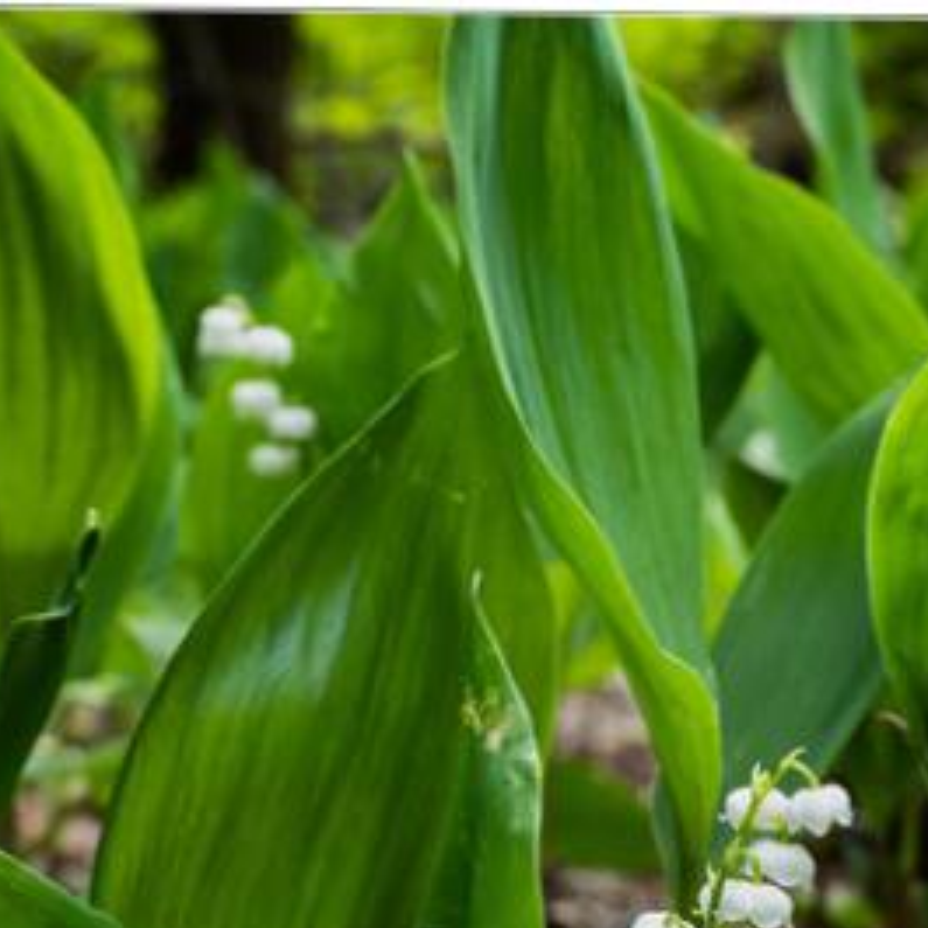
The broad green leaf at <593, 358> appears at a camera distance of 858mm.
